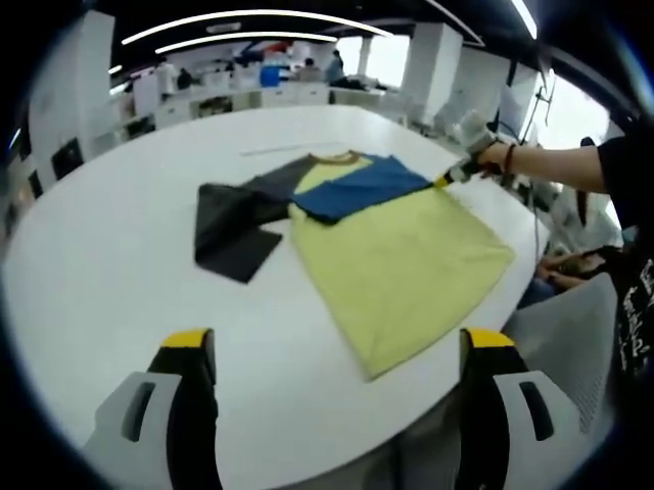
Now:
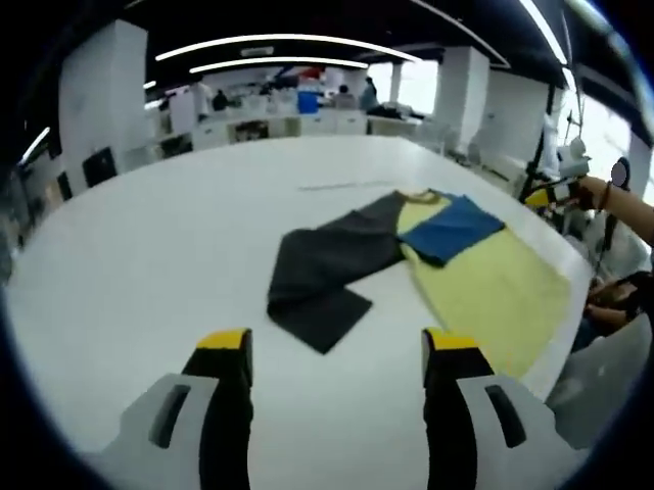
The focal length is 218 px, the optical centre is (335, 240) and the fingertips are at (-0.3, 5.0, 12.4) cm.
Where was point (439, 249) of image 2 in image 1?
[332, 208]
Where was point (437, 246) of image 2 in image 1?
[331, 205]
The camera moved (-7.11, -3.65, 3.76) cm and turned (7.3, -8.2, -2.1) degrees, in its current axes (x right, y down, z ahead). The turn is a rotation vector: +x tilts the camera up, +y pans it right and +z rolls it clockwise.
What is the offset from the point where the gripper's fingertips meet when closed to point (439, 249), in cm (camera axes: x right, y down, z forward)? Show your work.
Match in image 1: (332, 208)
Lens distortion: too large to triangulate
Depth ≈ 32.4 cm
Right of the camera ≈ 16.9 cm
Down from the camera ≈ 1.5 cm
Offset = (right, down, depth) - fingertips = (16.9, 1.5, 32.4) - (-0.3, 5.0, 12.4) = (17.2, -3.5, 20.0) cm
Between the fingers? no
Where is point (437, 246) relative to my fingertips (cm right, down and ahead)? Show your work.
Match in image 1: (331, 205)
Lens distortion: too large to triangulate
Depth ≈ 32.9 cm
Right of the camera ≈ 16.8 cm
Down from the camera ≈ 1.0 cm
Offset = (right, down, depth) - fingertips = (16.8, 1.0, 32.9) - (-0.3, 5.0, 12.4) = (17.1, -4.0, 20.5) cm
Between the fingers? no
